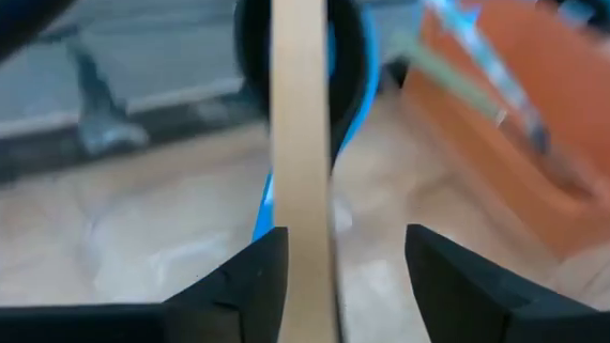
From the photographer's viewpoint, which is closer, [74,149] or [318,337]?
[318,337]

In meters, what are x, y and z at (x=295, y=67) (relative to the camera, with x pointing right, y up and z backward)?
(-0.003, 0.037, -0.127)

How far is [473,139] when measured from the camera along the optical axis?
23.4 cm

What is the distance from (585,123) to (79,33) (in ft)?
1.358

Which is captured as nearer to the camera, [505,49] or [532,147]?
[532,147]

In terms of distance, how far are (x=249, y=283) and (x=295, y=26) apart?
0.098 metres

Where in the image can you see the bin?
(542, 125)

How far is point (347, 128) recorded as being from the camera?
14.5cm

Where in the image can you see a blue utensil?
(356, 73)

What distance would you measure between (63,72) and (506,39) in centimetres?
35.9

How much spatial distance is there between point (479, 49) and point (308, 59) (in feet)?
0.571

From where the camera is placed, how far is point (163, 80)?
0.263 meters

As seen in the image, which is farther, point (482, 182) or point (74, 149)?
point (482, 182)

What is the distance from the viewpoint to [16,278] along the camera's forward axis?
169 mm

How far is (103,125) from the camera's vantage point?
0.221 meters

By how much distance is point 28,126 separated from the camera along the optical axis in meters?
0.199

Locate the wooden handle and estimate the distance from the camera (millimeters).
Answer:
(300, 169), 121 millimeters

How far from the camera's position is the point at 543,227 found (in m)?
0.207

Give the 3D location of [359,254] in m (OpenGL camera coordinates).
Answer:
(0.033, -0.051, -0.208)

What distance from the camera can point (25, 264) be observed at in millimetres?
173
